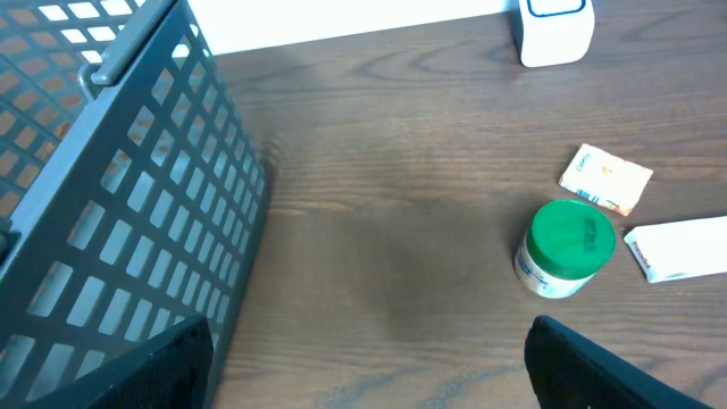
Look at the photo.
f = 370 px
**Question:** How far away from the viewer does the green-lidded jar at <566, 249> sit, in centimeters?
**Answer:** 30.3 cm

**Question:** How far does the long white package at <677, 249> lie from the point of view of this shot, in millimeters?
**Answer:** 345 mm

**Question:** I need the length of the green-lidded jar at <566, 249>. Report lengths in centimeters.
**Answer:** 9.6 cm

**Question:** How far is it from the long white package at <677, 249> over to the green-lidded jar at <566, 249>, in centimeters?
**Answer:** 13.5 cm

